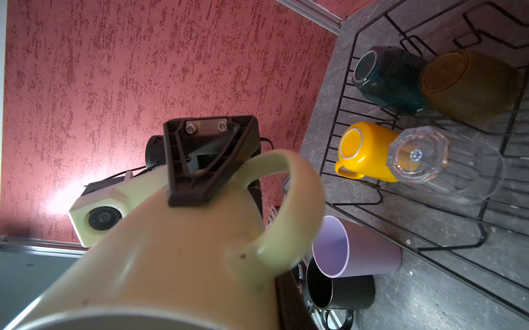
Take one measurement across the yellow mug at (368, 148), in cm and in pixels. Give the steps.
True size ≈ 8.1 cm
Edges: (366, 175), (370, 122)
Size in the image = √((370 − 366)² + (175 − 122)²) = 53 px
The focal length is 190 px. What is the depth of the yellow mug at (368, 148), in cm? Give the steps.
Depth = focal length × true size ÷ size in the image = 190 × 8.1 ÷ 53 = 29.0 cm
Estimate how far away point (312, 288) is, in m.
0.374
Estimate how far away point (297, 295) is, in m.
0.061
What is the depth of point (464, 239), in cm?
25.0
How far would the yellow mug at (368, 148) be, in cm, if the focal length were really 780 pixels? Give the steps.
Depth = focal length × true size ÷ size in the image = 780 × 8.1 ÷ 53 = 119.2 cm
